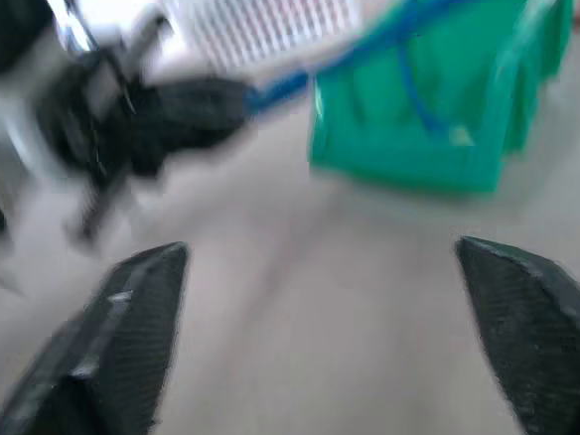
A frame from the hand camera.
Input: The spot at (146, 179) and the spot at (278, 22): how much farther off is the second one? In m, please.
Output: 0.312 m
Input: closer to camera: the spot at (62, 100) or the spot at (64, 340)?
Output: the spot at (64, 340)
Input: Are the camera and the spot at (507, 84) separated by more than 0.4 m?
Output: nope
Input: Tell me the distance between the camera and the spot at (132, 158). In m, please.
Output: 0.183 m
Input: If I'm looking through this camera, how far away is the spot at (84, 162)? In m, please.
Output: 0.170 m
Input: How far do you reckon the spot at (132, 158) is from the spot at (278, 22)? In m, please.
Output: 0.400 m
Input: Straight-line distance, the spot at (64, 340) to the spot at (62, 100)? In m, please.
Output: 0.136 m
